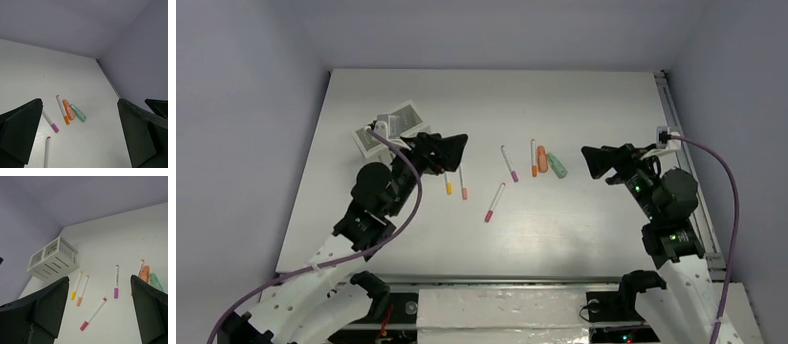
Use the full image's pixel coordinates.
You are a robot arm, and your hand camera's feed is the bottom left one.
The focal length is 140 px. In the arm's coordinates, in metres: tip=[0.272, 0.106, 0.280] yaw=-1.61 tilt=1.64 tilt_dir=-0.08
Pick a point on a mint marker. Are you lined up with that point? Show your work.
Mint marker: at (155, 282)
Going straight down, the gripper lands at: (162, 338)
Gap right in the image ≈ 0.025 m, after correcting for the viewing angle (in raw pixels, the point is left of the landing spot)
Gap up in the image ≈ 0.130 m
Image right, in the arm's axes = (cos(yaw), sin(yaw)) = (cos(-1.61), sin(-1.61)) = (-0.039, -0.999)
Image up, in the arm's axes = (-sin(yaw), cos(yaw)) = (0.999, -0.039)
Move = gap right × image right + gap up × image up = 0.025 × (-0.039, -0.999) + 0.130 × (0.999, -0.039) = (0.129, -0.030) m
New position = tip + move = (0.272, 0.106) + (0.129, -0.030) = (0.401, 0.076) m
Distance to move = √(0.129² + (-0.030)²) = 0.132 m
Lined up (within 0.02 m)? 0.132 ≥ 0.02, so no
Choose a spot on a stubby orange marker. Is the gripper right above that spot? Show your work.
Stubby orange marker: at (145, 274)
Going straight down, the gripper lands at: (162, 338)
Gap right in the image ≈ 0.005 m, after correcting for the viewing angle (in raw pixels, the point is left of the landing spot)
Gap up in the image ≈ 0.166 m
Image right, in the arm's axes = (cos(yaw), sin(yaw)) = (cos(-1.61), sin(-1.61)) = (-0.039, -0.999)
Image up, in the arm's axes = (-sin(yaw), cos(yaw)) = (0.999, -0.039)
Move = gap right × image right + gap up × image up = 0.005 × (-0.039, -0.999) + 0.166 × (0.999, -0.039) = (0.166, -0.011) m
New position = tip + move = (0.272, 0.106) + (0.166, -0.011) = (0.438, 0.095) m
Distance to move = √(0.166² + (-0.011)²) = 0.166 m
Lined up (within 0.02 m)? 0.166 ≥ 0.02, so no
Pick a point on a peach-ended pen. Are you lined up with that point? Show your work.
Peach-ended pen: at (83, 290)
Going straight down, the gripper lands at: (162, 338)
Gap right in the image ≈ -0.236 m
Gap up in the image ≈ 0.198 m
Image right, in the arm's axes = (cos(yaw), sin(yaw)) = (cos(-1.61), sin(-1.61)) = (-0.039, -0.999)
Image up, in the arm's axes = (-sin(yaw), cos(yaw)) = (0.999, -0.039)
Move = gap right × image right + gap up × image up = -0.236 × (-0.039, -0.999) + 0.198 × (0.999, -0.039) = (0.207, 0.228) m
New position = tip + move = (0.272, 0.106) + (0.207, 0.228) = (0.479, 0.334) m
Distance to move = √(0.207² + 0.228²) = 0.308 m
Lined up (within 0.02 m)? 0.308 ≥ 0.02, so no
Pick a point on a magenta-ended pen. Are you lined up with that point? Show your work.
Magenta-ended pen: at (93, 314)
Going straight down, the gripper lands at: (162, 338)
Gap right in the image ≈ -0.187 m
Gap up in the image ≈ 0.097 m
Image right, in the arm's axes = (cos(yaw), sin(yaw)) = (cos(-1.61), sin(-1.61)) = (-0.039, -0.999)
Image up, in the arm's axes = (-sin(yaw), cos(yaw)) = (0.999, -0.039)
Move = gap right × image right + gap up × image up = -0.187 × (-0.039, -0.999) + 0.097 × (0.999, -0.039) = (0.104, 0.183) m
New position = tip + move = (0.272, 0.106) + (0.104, 0.183) = (0.376, 0.289) m
Distance to move = √(0.104² + 0.183²) = 0.210 m
Lined up (within 0.02 m)? 0.210 ≥ 0.02, so no
